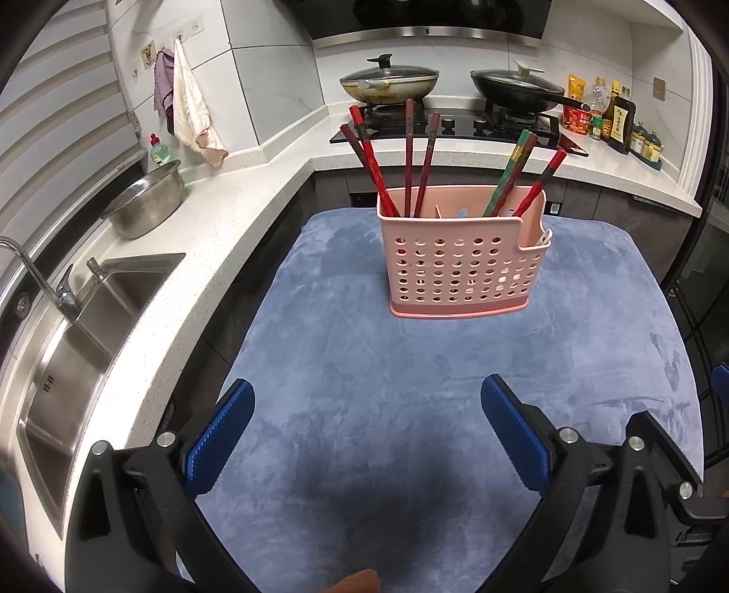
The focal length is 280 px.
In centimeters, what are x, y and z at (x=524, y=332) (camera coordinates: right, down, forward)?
(19.9, 4.5, 30.8)

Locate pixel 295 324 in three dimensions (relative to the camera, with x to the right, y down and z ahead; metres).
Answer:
(-0.094, 0.038, 0.372)

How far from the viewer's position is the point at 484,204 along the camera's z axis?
0.932 feet

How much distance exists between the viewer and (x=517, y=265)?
273 millimetres

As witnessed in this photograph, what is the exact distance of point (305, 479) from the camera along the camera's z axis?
23.6cm

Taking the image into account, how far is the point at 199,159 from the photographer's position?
27.22 inches

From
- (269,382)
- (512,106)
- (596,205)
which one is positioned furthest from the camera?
(512,106)

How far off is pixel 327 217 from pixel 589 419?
0.535m

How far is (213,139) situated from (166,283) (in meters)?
0.481

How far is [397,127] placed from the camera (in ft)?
2.398

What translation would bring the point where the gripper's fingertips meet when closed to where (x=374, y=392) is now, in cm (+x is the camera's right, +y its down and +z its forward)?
(1.0, 7.0, 16.2)

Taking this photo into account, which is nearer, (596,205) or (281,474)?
(281,474)

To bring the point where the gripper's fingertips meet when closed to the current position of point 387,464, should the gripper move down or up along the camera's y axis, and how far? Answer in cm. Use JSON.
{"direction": "down", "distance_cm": 13.0}

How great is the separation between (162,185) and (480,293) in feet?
2.359

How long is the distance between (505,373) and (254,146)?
0.778 m

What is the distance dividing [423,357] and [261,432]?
0.675ft

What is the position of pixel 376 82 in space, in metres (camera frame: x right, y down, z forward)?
(0.030, -0.587, 0.609)

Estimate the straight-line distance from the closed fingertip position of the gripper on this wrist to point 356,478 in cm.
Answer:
17.7

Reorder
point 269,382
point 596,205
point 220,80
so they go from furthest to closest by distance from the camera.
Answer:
point 596,205 → point 220,80 → point 269,382

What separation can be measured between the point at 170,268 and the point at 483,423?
20.71 inches

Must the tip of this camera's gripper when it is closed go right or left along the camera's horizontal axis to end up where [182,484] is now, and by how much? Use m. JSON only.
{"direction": "left", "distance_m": 0.046}

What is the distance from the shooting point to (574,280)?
13.51 inches

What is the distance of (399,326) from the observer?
34.6cm

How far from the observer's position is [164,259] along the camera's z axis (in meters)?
0.437

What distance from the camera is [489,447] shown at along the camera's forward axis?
0.231 m

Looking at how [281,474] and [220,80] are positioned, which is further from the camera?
[220,80]

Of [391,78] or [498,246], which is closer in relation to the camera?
[498,246]
